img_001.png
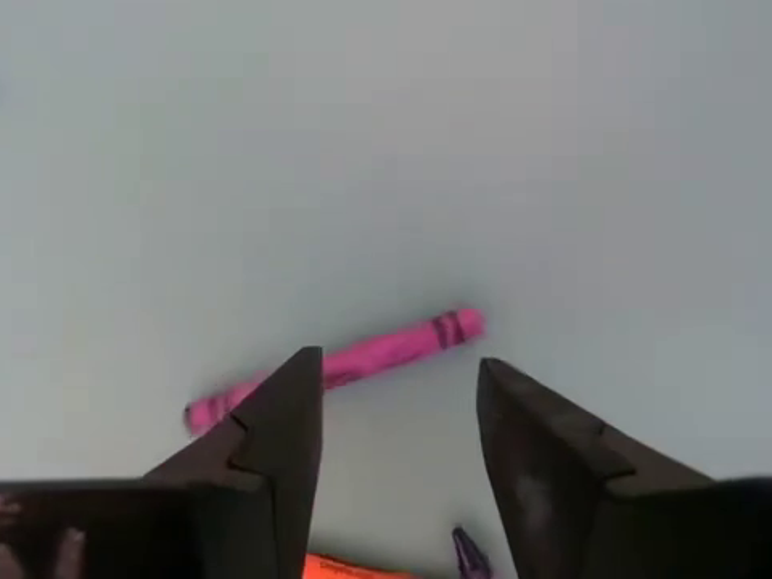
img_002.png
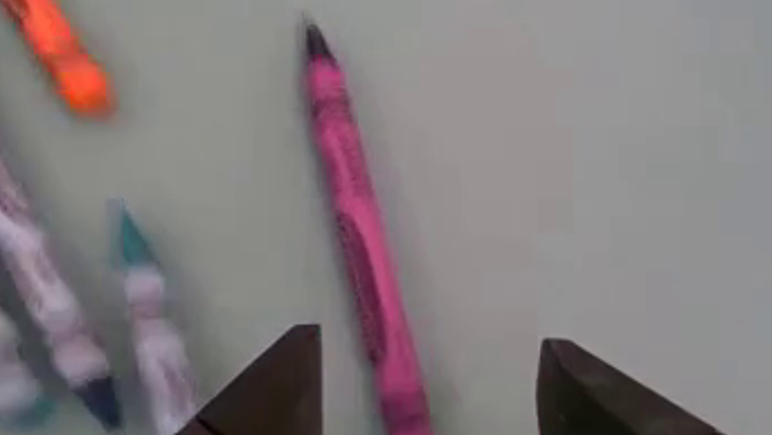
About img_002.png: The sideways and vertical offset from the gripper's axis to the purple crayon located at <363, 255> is 11 mm to the left and 5 mm up.
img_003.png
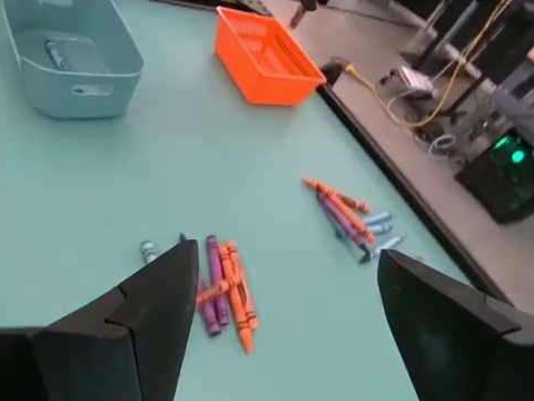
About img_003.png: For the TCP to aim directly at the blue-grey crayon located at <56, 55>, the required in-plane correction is 225 mm to the left and 68 mm up.
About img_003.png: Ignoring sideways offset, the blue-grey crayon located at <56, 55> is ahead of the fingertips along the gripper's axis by 313 mm.
